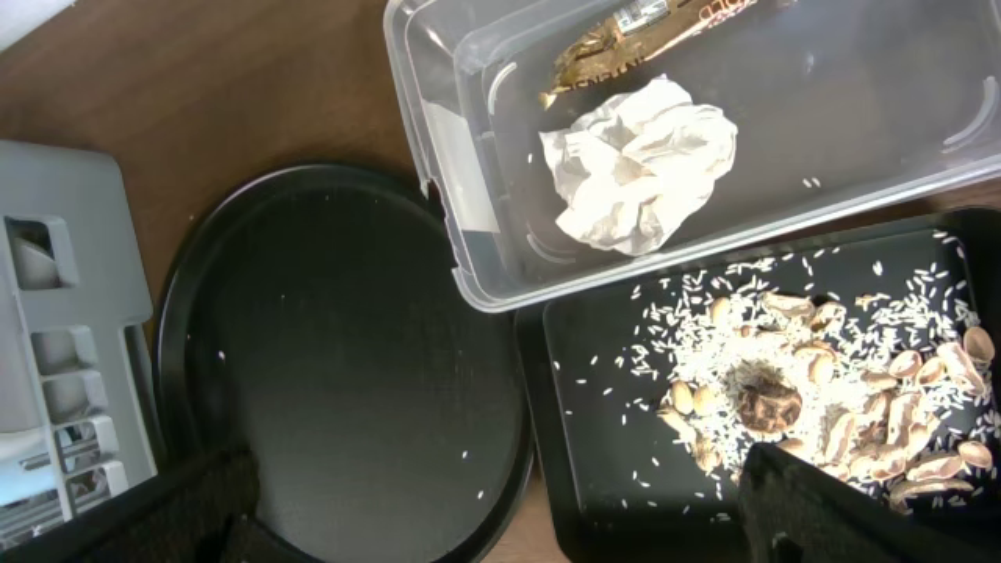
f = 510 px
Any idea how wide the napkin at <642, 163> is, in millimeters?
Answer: Approximately 109 millimeters.
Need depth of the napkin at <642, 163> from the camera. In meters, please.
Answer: Approximately 0.297 meters.
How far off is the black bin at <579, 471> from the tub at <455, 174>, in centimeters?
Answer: Approximately 22.4 centimeters.
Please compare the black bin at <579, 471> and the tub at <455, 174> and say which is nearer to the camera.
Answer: The tub.
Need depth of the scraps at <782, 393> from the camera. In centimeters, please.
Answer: Approximately 30.8 centimeters.
